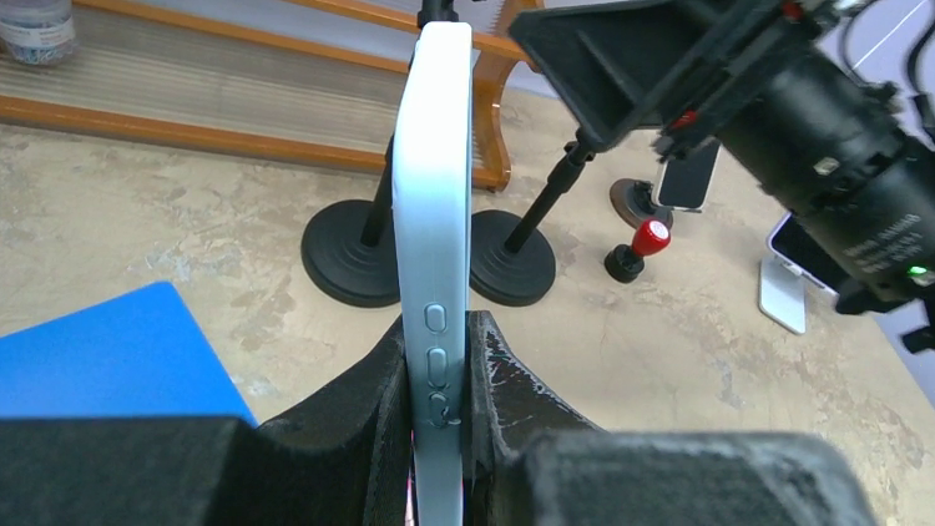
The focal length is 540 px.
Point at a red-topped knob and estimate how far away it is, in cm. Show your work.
Pixel: (652, 233)
Endpoints: (635, 253), (664, 224)
Size in pixels = √((664 - 635)² + (253 - 224)²) = 41 px
True size ≈ 4.3 cm
Depth = focal length · true size / size in pixels = 540 · 4.3 / 41 = 56.6 cm
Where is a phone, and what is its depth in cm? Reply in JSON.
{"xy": [686, 176], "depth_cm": 62.9}
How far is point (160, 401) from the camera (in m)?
0.352
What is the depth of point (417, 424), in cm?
11.2
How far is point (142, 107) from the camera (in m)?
0.495
